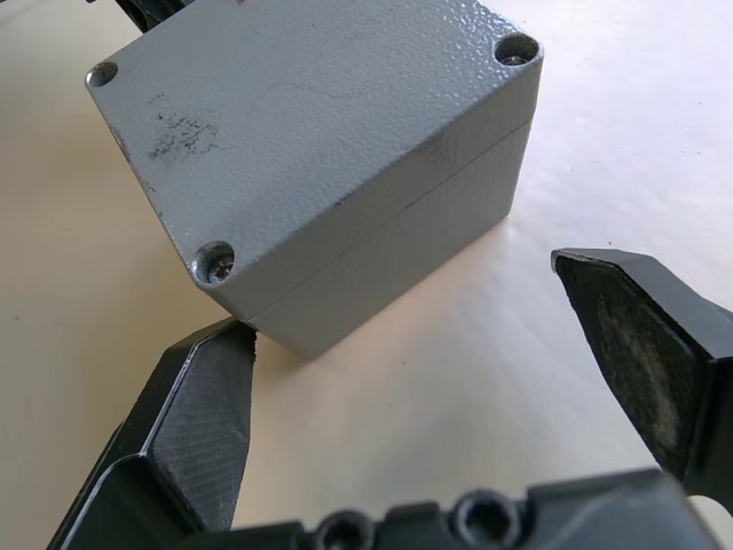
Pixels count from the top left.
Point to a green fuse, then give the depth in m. No green fuse in view, so I can't say.
